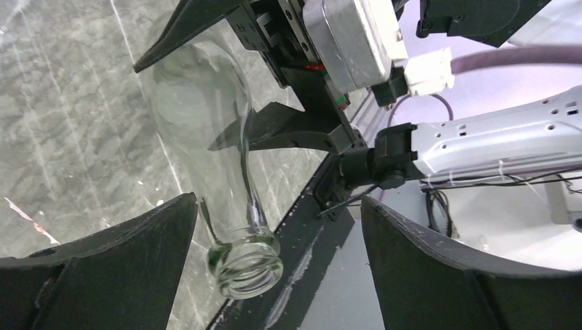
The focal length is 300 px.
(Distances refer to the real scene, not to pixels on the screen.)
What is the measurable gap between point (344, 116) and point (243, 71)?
0.272 meters

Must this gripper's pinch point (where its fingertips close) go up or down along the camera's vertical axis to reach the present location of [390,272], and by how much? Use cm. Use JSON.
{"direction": "down", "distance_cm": 2.0}

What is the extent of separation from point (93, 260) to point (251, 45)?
19.3cm

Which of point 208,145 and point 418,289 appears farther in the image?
point 208,145

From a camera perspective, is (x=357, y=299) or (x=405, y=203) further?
(x=405, y=203)

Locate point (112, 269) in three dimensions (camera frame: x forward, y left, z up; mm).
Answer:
(80, 48, -28)

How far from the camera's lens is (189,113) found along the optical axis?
0.203 m

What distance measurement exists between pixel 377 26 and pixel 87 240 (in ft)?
0.408

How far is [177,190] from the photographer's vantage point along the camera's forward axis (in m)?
0.325

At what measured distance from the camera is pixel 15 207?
0.758ft

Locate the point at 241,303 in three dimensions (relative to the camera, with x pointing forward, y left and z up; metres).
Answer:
(0.354, 0.058, -0.164)

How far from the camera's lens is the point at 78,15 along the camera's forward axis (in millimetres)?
287

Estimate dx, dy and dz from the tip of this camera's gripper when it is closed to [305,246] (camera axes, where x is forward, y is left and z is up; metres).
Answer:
(0.295, -0.029, -0.102)

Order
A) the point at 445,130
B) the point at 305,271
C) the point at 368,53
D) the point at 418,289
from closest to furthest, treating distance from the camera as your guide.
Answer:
the point at 418,289 < the point at 368,53 < the point at 445,130 < the point at 305,271

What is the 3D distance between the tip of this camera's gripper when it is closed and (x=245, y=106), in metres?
0.098

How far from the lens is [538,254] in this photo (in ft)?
2.586

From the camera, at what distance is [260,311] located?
0.368 m

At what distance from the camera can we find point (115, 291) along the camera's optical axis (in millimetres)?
81

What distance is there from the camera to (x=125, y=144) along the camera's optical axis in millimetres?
296

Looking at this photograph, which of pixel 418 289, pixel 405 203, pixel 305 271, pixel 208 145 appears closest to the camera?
pixel 418 289

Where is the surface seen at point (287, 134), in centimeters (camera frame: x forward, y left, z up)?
(22.0, 0.2, 2.4)

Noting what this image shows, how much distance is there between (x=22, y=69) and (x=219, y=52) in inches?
7.04

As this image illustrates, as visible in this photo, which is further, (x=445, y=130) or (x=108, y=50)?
(x=445, y=130)

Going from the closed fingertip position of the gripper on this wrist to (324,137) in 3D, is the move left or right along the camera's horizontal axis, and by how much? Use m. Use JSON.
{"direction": "right", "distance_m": 0.029}

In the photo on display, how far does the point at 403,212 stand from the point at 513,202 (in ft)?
1.449

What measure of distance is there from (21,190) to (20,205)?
0.012 metres

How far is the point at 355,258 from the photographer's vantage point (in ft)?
1.728
